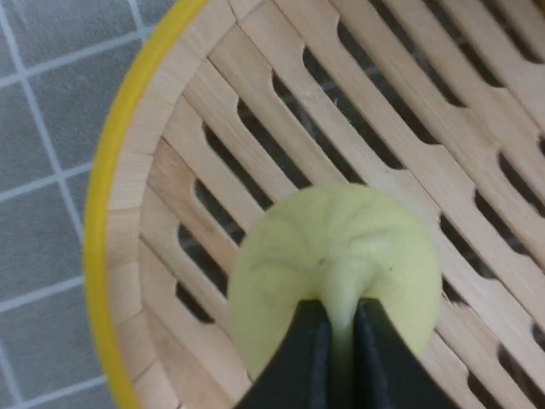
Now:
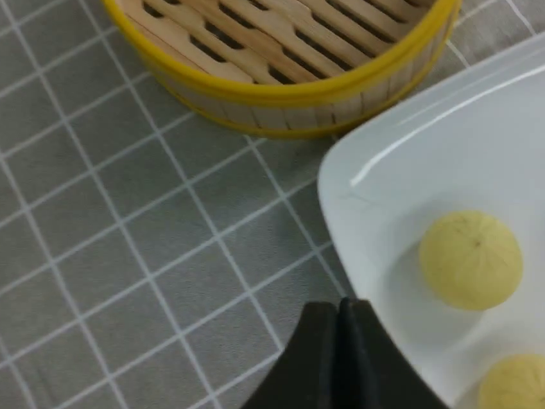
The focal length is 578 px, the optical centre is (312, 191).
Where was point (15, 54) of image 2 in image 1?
out of view
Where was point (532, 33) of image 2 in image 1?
out of view
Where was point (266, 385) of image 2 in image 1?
on the gripper
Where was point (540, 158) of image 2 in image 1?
out of view
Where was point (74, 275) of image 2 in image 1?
out of view
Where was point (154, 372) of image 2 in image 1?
out of view
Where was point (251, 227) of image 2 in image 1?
out of view
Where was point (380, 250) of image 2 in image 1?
out of view
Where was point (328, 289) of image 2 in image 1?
out of view
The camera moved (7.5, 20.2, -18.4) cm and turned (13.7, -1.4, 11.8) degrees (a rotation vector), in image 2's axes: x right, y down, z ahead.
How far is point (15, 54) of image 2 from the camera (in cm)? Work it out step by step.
In image 1: out of view, so can't triangulate
Estimated depth ≈ 39.9 cm
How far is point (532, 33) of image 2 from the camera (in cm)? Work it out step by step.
In image 1: out of view, so can't triangulate
Estimated depth ≈ 38.3 cm
